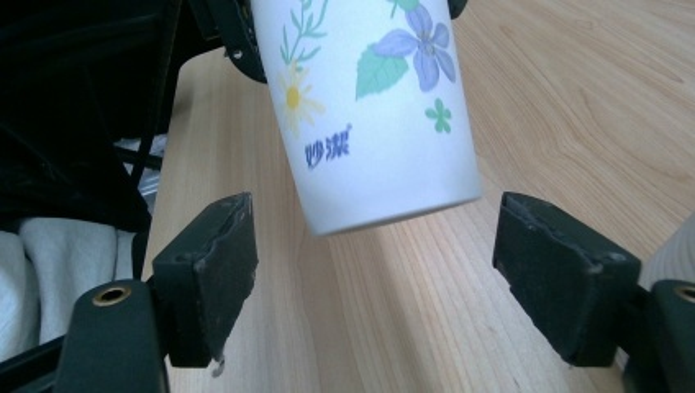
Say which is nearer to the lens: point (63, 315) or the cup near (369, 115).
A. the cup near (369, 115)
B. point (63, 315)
A
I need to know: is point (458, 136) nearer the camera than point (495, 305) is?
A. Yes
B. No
A
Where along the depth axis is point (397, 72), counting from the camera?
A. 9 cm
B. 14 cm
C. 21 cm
A
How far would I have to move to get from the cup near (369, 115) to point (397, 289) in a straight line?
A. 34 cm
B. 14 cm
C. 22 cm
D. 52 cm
B
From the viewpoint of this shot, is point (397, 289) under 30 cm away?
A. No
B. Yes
B
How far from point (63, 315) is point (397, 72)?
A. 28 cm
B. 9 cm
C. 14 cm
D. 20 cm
A
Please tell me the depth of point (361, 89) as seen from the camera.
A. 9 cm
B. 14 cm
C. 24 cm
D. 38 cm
A
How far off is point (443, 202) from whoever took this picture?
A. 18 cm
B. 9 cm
B
